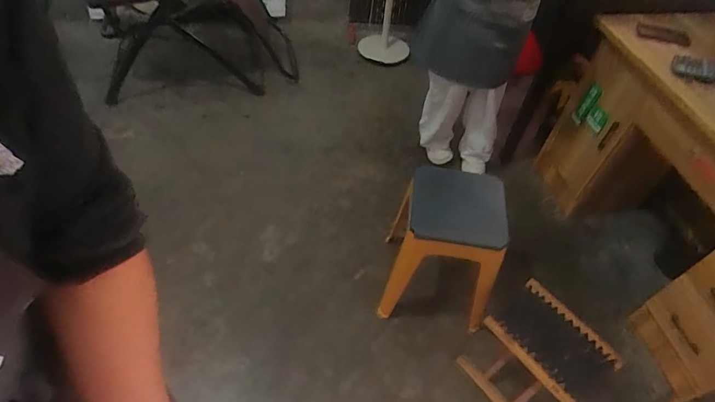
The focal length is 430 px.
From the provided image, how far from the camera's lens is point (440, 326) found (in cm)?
153.5

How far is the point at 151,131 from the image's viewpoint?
2128 mm

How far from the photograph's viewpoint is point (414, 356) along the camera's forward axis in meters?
1.495

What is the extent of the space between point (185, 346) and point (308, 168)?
3.148 ft

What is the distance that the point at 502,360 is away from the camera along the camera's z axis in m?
1.382

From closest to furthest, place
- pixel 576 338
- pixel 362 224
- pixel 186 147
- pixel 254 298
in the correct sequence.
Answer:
1. pixel 576 338
2. pixel 254 298
3. pixel 362 224
4. pixel 186 147

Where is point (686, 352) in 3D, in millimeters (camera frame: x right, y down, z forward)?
(1124, 519, 1468)

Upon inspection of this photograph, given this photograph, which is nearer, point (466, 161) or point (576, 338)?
point (576, 338)

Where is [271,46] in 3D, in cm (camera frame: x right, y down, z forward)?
(-47.4, -85.6, 237.6)

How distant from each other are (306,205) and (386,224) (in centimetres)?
38.2

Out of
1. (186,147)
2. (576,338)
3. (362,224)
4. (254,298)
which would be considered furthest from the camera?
(186,147)

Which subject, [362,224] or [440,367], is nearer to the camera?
[440,367]

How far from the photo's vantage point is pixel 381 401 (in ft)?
4.595

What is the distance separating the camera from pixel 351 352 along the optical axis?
1.527m

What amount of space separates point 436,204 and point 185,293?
3.257ft

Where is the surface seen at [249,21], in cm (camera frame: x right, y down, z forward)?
(-57.3, -95.5, 228.7)

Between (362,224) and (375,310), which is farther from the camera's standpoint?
(362,224)

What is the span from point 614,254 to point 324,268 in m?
1.215

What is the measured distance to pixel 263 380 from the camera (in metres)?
1.439

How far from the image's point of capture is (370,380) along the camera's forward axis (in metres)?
1.451

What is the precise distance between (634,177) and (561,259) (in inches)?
17.44

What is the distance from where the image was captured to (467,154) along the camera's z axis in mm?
2181

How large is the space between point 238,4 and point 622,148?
1965 millimetres
